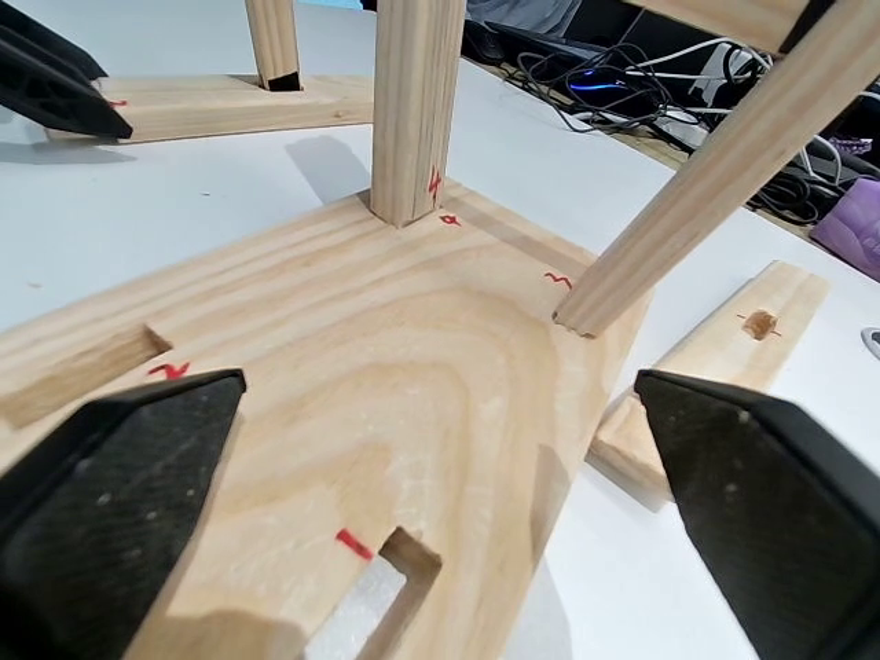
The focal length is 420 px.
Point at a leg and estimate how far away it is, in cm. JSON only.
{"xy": [835, 61], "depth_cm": 9.6}
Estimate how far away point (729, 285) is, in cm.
26.9
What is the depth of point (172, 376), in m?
0.106
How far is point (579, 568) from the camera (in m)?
0.121
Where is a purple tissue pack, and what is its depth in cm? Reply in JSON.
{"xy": [847, 230], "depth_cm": 37.8}
